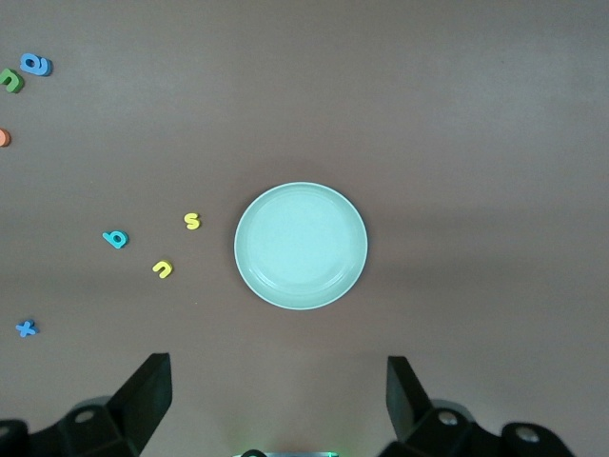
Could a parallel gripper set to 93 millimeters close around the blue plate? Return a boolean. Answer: false
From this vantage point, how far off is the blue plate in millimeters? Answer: about 569 millimeters
